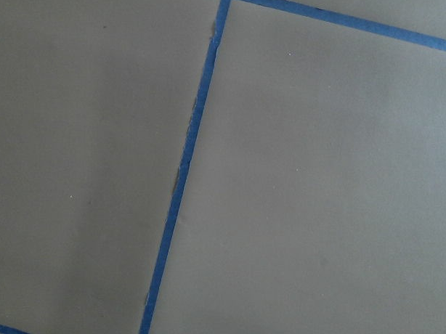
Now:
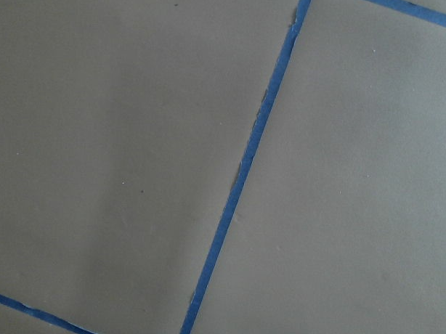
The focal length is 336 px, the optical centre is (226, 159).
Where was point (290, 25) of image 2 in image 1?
[211, 38]
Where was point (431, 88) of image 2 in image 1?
[345, 84]
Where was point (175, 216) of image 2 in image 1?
[123, 224]
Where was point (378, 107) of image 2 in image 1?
[299, 105]
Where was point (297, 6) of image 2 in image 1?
[216, 19]
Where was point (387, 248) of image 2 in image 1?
[322, 236]
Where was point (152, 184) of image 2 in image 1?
[99, 195]
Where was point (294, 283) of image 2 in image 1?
[240, 277]
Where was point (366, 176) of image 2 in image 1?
[295, 170]
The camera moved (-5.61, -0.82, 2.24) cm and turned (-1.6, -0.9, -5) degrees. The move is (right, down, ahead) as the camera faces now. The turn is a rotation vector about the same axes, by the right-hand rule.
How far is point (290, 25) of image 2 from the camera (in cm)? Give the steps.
Same point in image 1: (211, 38)
Lens distortion: small
With the camera's turn undone = (211, 38) rotated by (1.6, 0.9, 5) degrees = (227, 27)
Disparity in x = 227 - 290 = -63 px
Pixels from centre = 227 - 226 = 1 px
Depth = (focal length × move right - pixels from centre × move ahead) / disparity = (336 × (-5.61) - 1 × 2.24) / (-63) = (-1884.96 - 2.24) / (-63) = -1887.2 / (-63) = 30.0 cm
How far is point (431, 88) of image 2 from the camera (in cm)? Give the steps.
Same point in image 1: (345, 84)
Lens distortion: small
With the camera's turn undone = (345, 84) rotated by (1.6, 0.9, 5) degrees = (358, 85)
Disparity in x = 358 - 431 = -73 px
Pixels from centre = 358 - 226 = 132 px
Depth = (focal length × move right - pixels from centre × move ahead) / disparity = (336 × (-5.61) - 132 × 2.24) / (-73) = (-1884.96 - 295.68) / (-73) = -2180.64 / (-73) = 29.9 cm
